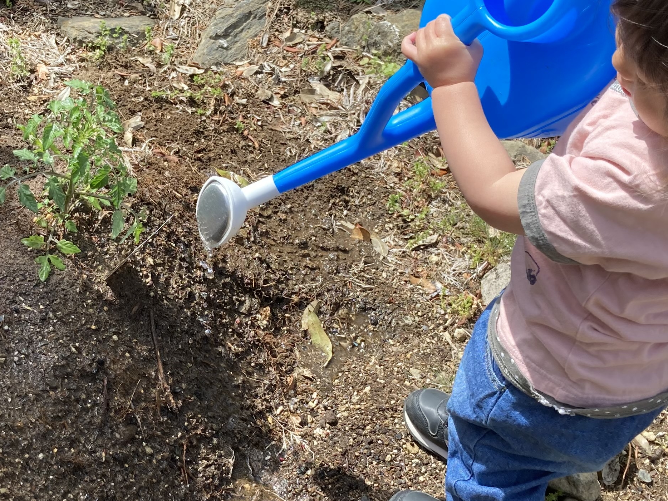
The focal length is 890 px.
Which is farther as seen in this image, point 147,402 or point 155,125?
point 155,125

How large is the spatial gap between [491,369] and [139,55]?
171 cm

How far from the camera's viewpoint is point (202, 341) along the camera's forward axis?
2.37 meters

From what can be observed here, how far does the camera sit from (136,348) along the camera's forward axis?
86.5 inches

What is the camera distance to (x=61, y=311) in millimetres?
2136

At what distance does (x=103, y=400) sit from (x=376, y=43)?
5.98ft

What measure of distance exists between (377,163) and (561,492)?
120cm

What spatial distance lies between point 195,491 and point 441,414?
0.70 m

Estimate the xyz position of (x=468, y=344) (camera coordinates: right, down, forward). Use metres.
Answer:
(0.30, 0.21, 2.01)

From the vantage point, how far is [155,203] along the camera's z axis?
2451mm

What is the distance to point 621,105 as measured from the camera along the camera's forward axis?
59.0 inches

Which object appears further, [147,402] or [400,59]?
[400,59]

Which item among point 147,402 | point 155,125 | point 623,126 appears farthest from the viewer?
point 155,125

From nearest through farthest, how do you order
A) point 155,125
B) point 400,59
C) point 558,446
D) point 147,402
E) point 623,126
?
point 623,126 → point 558,446 → point 147,402 → point 155,125 → point 400,59

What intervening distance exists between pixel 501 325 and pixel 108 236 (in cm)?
107

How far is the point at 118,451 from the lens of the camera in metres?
2.06

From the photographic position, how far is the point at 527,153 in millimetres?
3174

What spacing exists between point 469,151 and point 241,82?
64.1 inches

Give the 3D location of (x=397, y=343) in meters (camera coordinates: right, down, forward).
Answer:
(0.18, 0.28, 2.66)

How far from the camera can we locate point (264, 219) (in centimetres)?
270

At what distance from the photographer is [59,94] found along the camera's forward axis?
2.66 metres

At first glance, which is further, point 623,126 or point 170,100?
point 170,100

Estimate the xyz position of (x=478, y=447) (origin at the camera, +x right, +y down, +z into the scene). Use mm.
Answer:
(301, 417, 1900)
